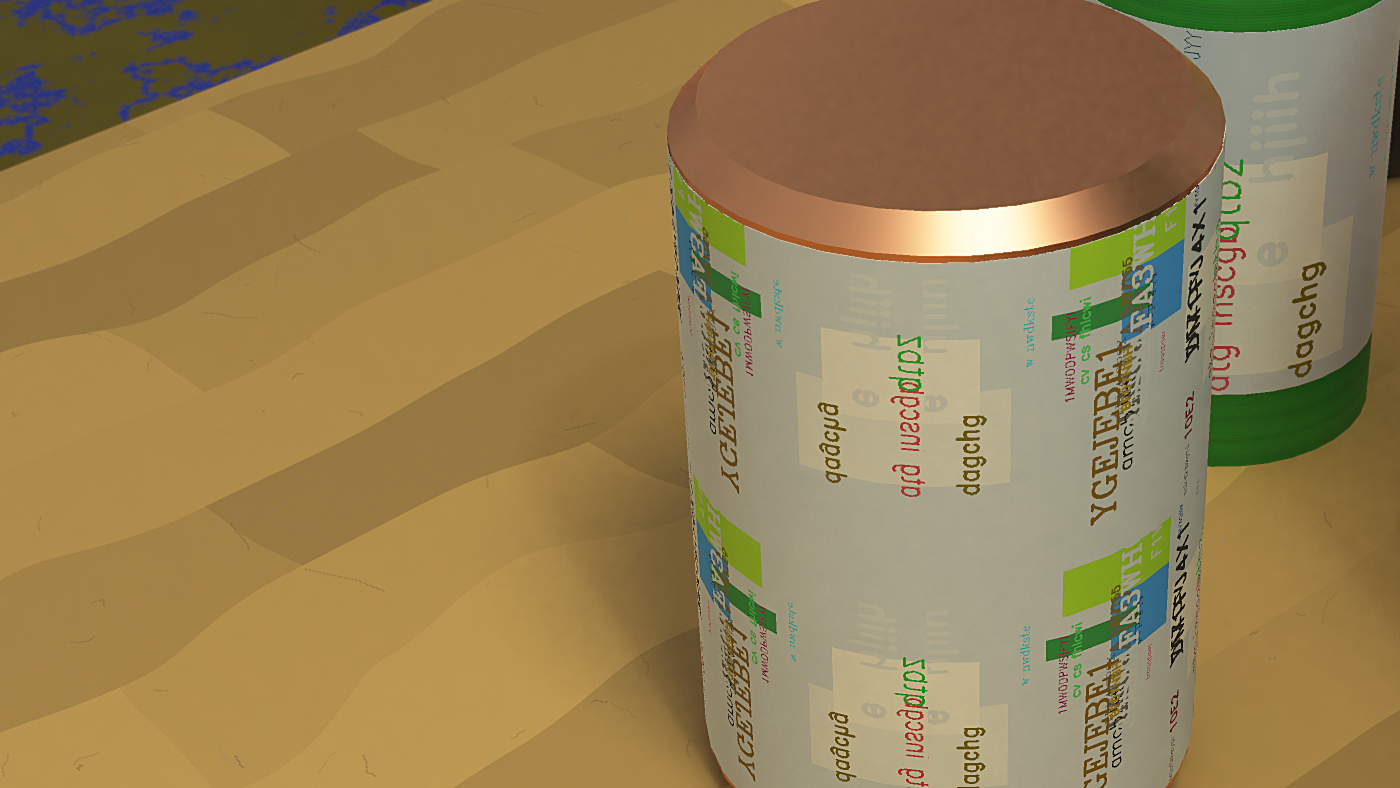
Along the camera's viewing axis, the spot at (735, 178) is 35.6 centimeters out.
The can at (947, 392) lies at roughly 35.3 centimeters from the camera.
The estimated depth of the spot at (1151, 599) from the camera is 38.4 centimeters.
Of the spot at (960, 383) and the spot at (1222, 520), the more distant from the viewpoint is the spot at (1222, 520).
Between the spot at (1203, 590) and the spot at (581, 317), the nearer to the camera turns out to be the spot at (1203, 590).
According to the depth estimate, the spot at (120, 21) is 228.1 centimeters from the camera.
